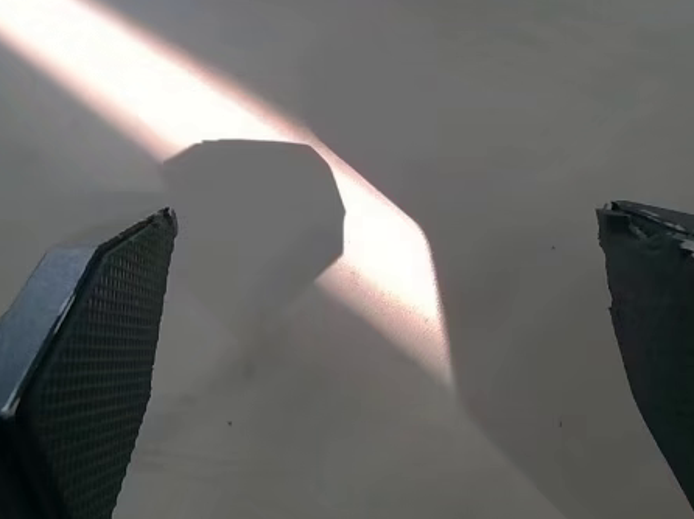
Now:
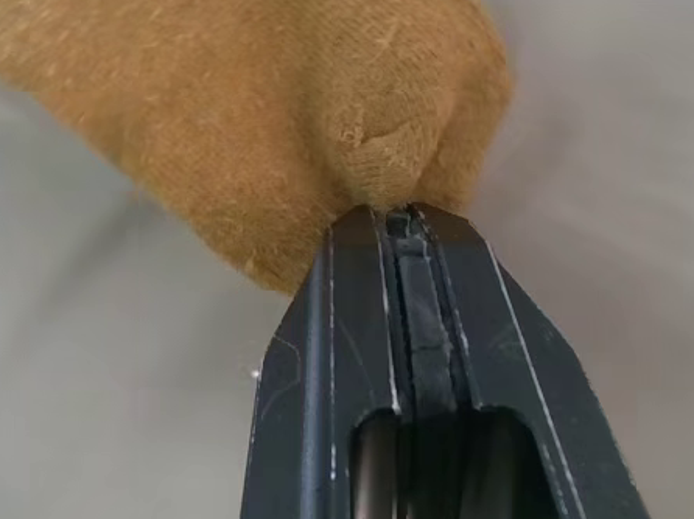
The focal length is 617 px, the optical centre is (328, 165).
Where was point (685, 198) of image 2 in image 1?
[534, 87]
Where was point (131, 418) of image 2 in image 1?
[195, 160]
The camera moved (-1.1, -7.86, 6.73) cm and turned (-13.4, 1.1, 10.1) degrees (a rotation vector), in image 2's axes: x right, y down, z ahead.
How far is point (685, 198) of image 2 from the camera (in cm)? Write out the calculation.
Same point in image 1: (534, 87)
Lens distortion: small
Corrected for the turn = (534, 87) rotated by (13.4, -1.1, -10.1) degrees = (503, -102)
Disparity in y = -102 − 198 = -300 px
Pixels from centre = -102 − 165 = -267 px
Depth = (focal length × move down − pixels from centre × move ahead) ÷ disparity = (617 × (-7.86) − (-267) × 6.73) ÷ (-300) = (-4849.62 − (-1796.91)) ÷ (-300) = -3052.71 ÷ (-300) = 10.2 cm
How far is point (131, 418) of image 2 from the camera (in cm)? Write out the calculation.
Same point in image 1: (195, 160)
Lens distortion: small
Corrected for the turn = (195, 160) rotated by (13.4, -1.1, -10.1) degrees = (167, 39)
Disparity in y = 39 − 418 = -379 px
Pixels from centre = 39 − 165 = -126 px
Depth = (focal length × move down − pixels from centre × move ahead) ÷ disparity = (617 × (-7.86) − (-126) × 6.73) ÷ (-379) = (-4849.62 − (-847.98)) ÷ (-379) = -4001.64 ÷ (-379) = 10.6 cm
